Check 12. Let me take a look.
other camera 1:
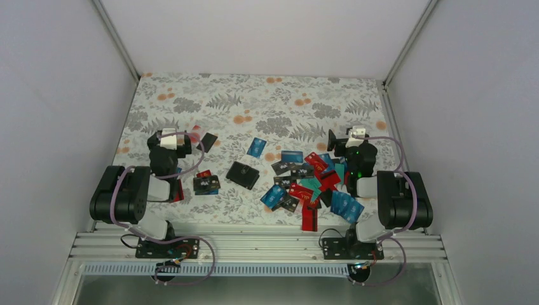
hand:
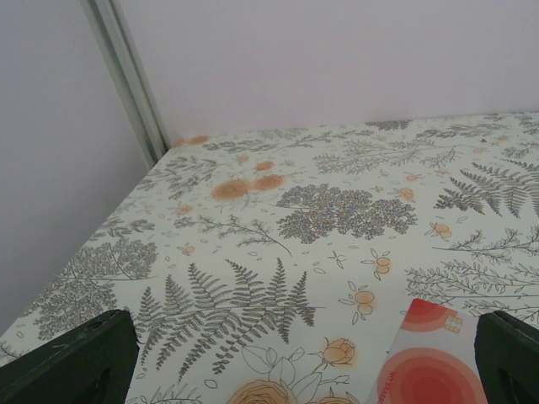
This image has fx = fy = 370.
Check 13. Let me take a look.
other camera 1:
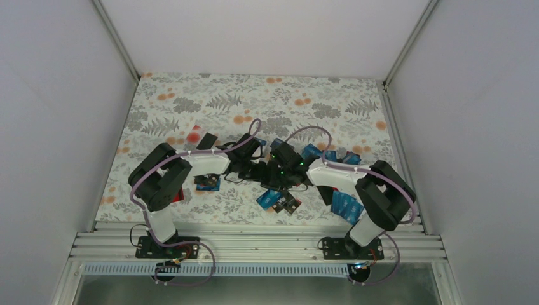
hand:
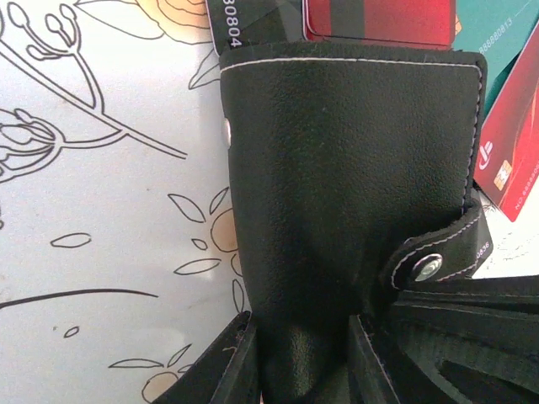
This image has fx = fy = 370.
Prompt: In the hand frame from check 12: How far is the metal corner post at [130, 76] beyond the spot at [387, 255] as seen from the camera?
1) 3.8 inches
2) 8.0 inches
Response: 2)

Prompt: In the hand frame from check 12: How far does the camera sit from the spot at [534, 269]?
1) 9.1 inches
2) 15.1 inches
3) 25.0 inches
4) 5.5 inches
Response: 1)

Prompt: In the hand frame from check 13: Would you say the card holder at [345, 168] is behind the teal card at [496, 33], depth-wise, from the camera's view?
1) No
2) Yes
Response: 1)

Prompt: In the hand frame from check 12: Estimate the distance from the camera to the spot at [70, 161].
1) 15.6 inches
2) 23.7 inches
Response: 1)

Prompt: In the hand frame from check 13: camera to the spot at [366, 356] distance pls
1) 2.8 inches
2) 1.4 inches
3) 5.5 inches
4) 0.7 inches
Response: 1)

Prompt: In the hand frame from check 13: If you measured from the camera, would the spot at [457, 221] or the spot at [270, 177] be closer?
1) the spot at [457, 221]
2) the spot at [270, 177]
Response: 2)

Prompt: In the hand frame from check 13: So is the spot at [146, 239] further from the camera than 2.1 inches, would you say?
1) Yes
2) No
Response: 1)

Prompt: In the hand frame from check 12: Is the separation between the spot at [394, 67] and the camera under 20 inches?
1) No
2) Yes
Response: 2)

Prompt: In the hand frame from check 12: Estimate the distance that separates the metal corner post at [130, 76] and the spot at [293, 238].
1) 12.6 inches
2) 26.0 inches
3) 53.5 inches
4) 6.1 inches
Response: 1)

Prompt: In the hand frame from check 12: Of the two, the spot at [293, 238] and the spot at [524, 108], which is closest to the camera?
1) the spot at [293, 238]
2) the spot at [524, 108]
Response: 1)

